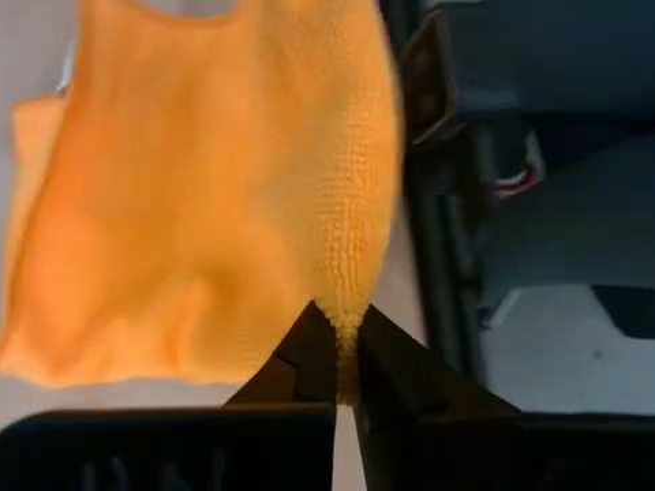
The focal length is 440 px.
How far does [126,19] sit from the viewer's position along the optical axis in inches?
7.92

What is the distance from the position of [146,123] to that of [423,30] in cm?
12.7

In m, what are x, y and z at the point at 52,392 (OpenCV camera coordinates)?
(-0.119, 0.064, 0.184)

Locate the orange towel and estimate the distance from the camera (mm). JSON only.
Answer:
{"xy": [347, 317], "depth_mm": 93}

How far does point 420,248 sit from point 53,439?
0.637 feet

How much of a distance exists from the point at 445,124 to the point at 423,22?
0.141ft

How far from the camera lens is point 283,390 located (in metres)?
0.063

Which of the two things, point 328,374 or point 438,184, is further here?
point 438,184

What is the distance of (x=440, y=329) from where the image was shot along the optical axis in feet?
0.680

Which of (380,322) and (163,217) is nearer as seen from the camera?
(380,322)

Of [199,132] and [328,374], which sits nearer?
[328,374]

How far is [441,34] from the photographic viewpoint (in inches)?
6.74

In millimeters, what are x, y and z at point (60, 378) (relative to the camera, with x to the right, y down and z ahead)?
(-109, 54, 173)

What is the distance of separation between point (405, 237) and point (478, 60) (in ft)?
0.273

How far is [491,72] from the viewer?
0.169m

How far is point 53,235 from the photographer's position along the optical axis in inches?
7.21

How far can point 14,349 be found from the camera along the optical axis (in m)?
0.172

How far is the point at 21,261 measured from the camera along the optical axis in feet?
0.587
